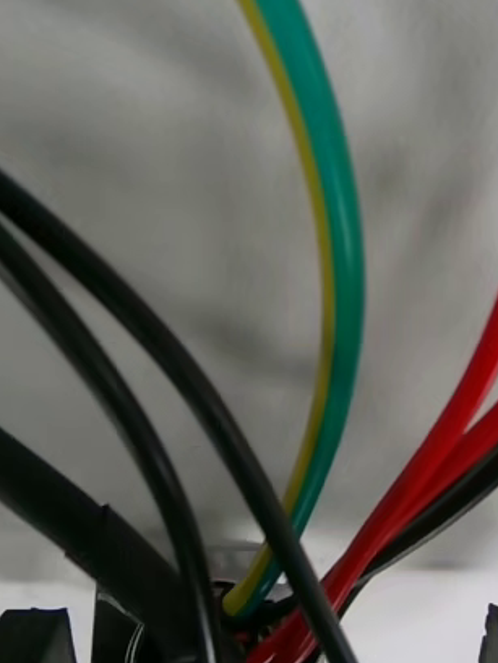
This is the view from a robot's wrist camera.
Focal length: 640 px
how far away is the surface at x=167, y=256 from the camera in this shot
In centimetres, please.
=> 10.0 cm
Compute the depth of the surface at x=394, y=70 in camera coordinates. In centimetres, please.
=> 8.3 cm
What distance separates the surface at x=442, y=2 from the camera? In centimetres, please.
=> 7.8 cm
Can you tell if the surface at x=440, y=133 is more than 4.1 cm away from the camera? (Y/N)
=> Y
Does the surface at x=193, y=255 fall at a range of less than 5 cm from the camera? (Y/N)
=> N
